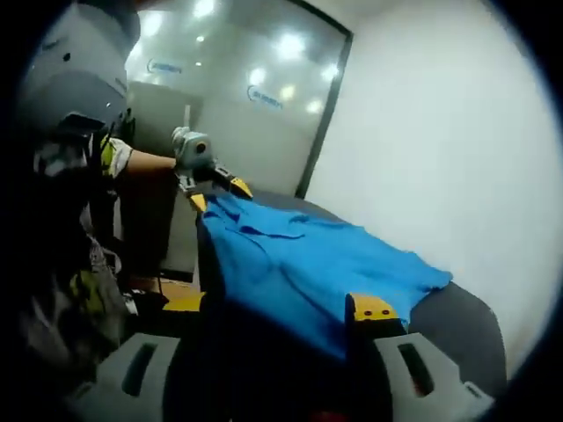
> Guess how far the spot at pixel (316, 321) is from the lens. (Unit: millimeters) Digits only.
128
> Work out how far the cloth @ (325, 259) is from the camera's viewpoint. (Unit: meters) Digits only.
0.28
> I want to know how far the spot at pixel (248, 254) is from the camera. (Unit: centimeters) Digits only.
21
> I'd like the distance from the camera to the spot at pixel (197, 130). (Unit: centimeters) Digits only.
90
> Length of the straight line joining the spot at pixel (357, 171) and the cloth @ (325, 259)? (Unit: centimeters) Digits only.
76
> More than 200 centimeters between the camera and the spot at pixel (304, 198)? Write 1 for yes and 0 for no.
0
